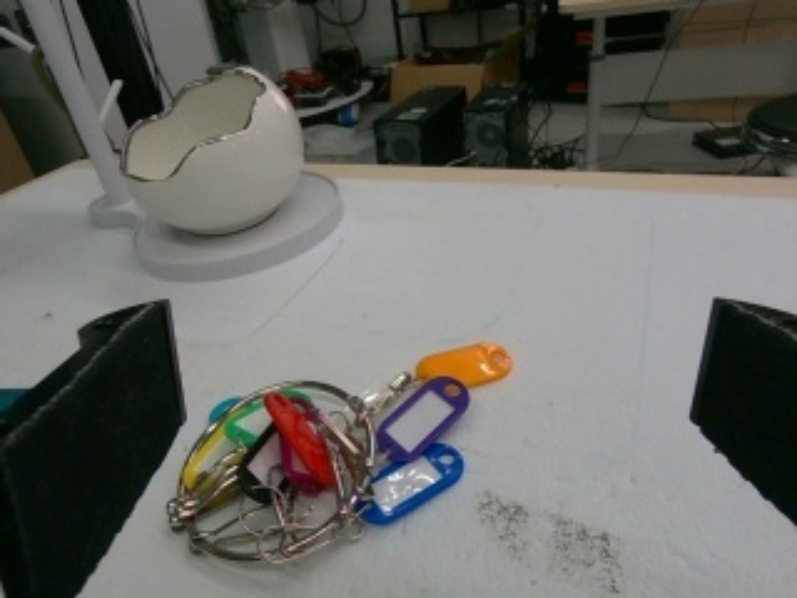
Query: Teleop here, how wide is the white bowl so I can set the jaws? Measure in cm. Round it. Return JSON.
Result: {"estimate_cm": 12}
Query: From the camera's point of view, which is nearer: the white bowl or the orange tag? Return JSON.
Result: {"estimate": "orange tag"}
